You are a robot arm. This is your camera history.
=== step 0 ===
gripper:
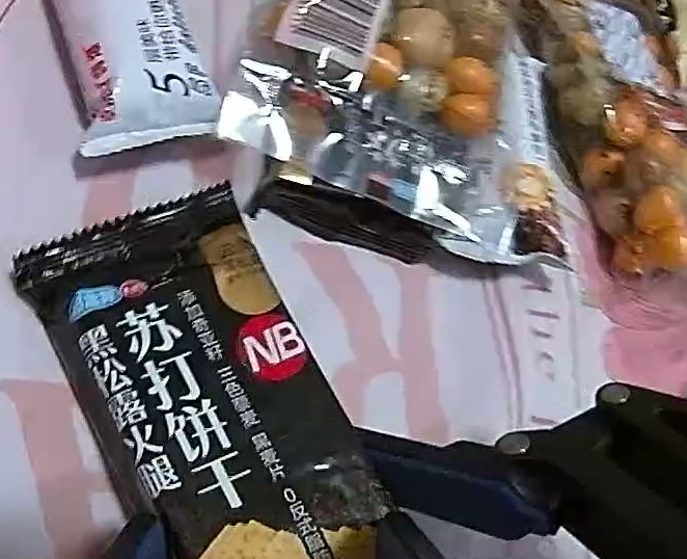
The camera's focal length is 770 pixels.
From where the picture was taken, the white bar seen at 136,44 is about 20 centimeters away.
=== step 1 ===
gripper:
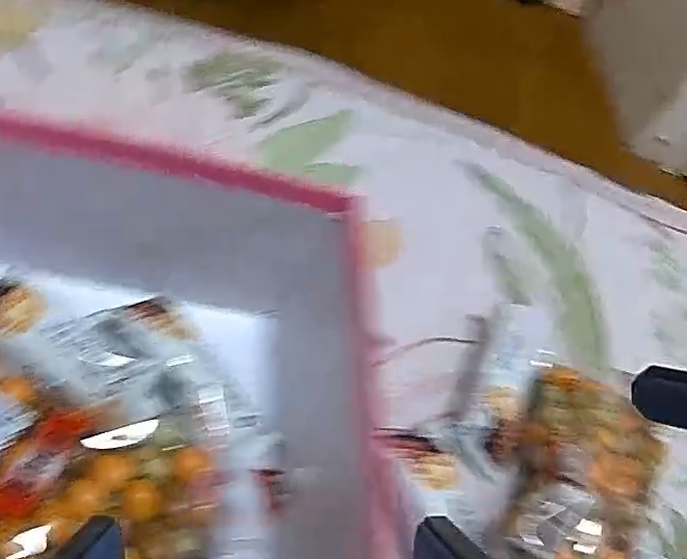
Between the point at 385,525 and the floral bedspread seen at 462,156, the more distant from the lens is the floral bedspread seen at 462,156.
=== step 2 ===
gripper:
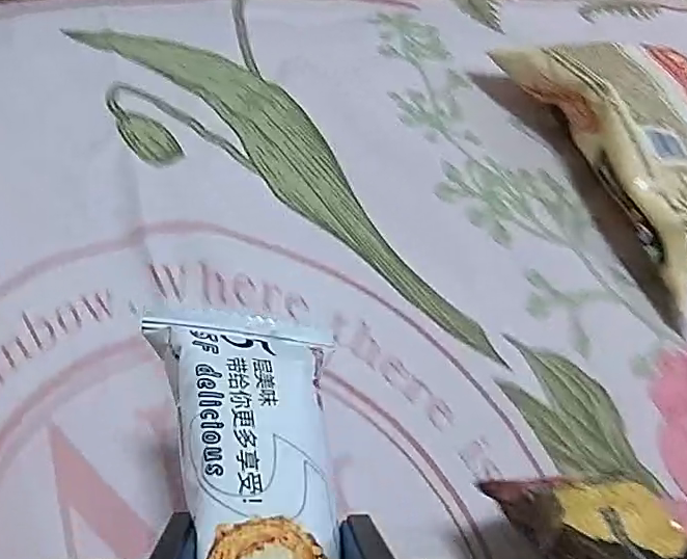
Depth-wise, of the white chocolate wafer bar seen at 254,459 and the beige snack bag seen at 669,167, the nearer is the white chocolate wafer bar.
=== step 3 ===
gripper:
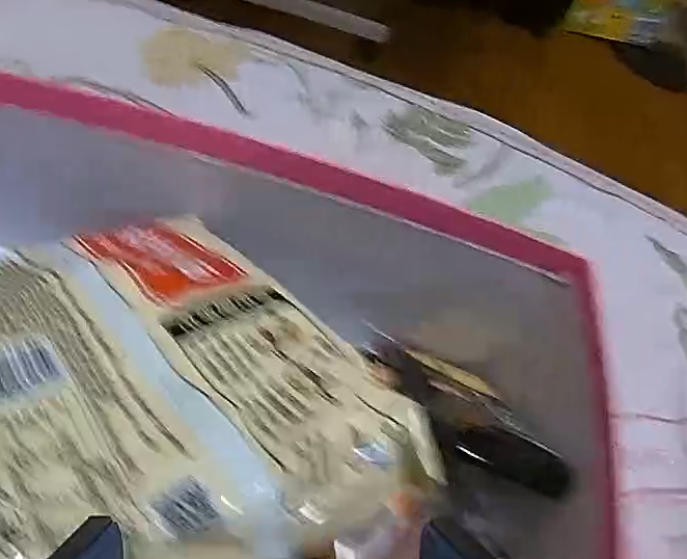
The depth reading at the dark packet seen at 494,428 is 28 centimeters.
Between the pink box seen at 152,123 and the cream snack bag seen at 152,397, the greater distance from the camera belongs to the pink box.
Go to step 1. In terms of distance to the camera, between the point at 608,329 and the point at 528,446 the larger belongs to the point at 608,329.
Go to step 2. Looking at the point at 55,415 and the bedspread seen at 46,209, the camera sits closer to the point at 55,415.
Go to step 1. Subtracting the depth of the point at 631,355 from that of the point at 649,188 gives 97 centimeters.
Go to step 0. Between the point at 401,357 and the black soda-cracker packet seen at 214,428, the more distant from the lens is the point at 401,357.
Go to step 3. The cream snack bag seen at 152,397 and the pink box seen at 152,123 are 14 centimeters apart.
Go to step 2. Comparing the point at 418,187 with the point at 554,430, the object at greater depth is the point at 418,187.
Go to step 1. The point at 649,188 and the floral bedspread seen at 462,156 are 106 centimeters apart.
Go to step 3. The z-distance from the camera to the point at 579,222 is 51 centimeters.
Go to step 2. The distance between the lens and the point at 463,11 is 46 centimeters.
